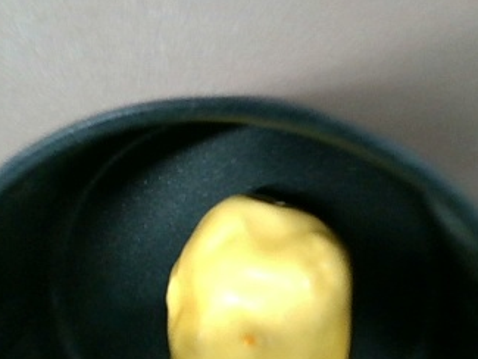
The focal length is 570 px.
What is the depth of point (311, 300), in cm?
17.9
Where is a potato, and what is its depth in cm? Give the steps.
Location: (259, 324)
Endpoints: (166, 326), (352, 326)
Span in the image = 352 − 166 = 186 px
Physical span ≈ 6.3 cm
Depth = focal length × physical span ÷ span in the image = 570 × 6.3 ÷ 186 = 19.3 cm
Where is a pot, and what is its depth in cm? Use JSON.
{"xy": [112, 277], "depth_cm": 22.8}
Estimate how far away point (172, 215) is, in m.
0.219
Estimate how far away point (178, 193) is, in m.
0.217
